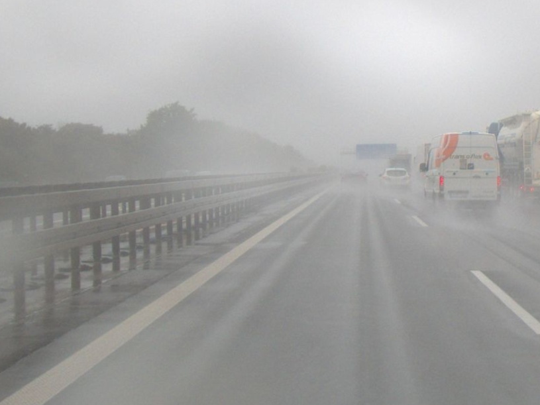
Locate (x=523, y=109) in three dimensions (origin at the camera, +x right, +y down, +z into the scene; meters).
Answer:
(10.69, -3.72, 44.27)

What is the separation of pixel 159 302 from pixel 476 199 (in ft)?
66.7

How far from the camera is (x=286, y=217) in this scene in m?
31.8

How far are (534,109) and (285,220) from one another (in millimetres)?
17947

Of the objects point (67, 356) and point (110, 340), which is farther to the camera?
point (110, 340)

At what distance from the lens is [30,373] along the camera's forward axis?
26.1ft

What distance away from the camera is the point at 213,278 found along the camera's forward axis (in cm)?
1497

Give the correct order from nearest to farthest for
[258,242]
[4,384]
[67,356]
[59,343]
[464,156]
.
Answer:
1. [4,384]
2. [67,356]
3. [59,343]
4. [258,242]
5. [464,156]

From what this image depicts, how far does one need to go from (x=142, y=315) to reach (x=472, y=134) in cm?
2156

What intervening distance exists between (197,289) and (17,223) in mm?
2376

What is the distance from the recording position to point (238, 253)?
1887 centimetres

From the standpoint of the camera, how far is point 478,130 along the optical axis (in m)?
31.2

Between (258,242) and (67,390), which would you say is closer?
(67,390)

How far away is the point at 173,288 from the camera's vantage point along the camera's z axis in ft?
43.6

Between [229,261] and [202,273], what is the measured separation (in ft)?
6.15

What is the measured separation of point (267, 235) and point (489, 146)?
10212mm

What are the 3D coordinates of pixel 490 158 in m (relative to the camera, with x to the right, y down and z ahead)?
(6.50, -1.24, 31.06)

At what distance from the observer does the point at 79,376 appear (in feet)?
26.5

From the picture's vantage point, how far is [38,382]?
774 cm

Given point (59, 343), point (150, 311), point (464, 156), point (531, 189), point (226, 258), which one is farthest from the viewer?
point (531, 189)

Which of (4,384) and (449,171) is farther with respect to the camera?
(449,171)

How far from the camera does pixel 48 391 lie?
755cm

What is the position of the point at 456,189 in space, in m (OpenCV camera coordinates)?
(5.52, -0.34, 31.29)
